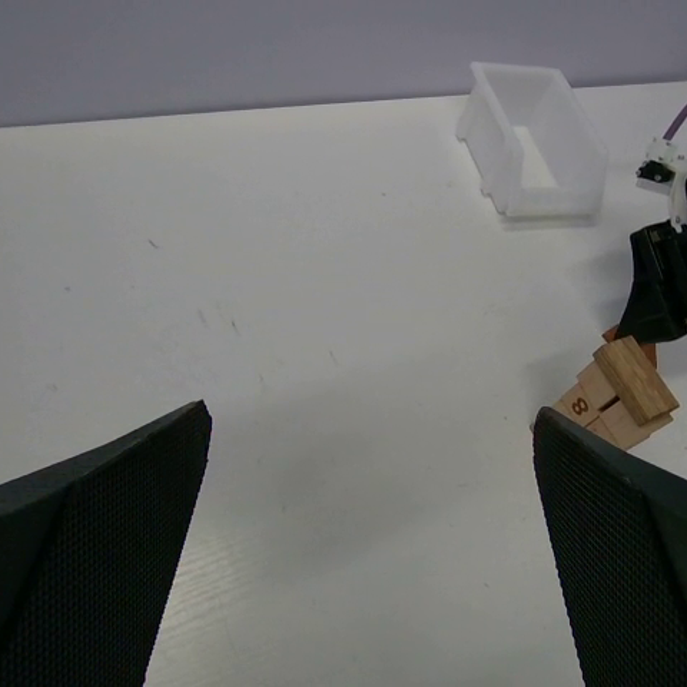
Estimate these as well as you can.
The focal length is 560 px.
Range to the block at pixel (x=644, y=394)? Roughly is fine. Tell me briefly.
The camera is 379 millimeters from the block at pixel (x=644, y=394).
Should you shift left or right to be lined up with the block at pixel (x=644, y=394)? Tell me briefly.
Right.
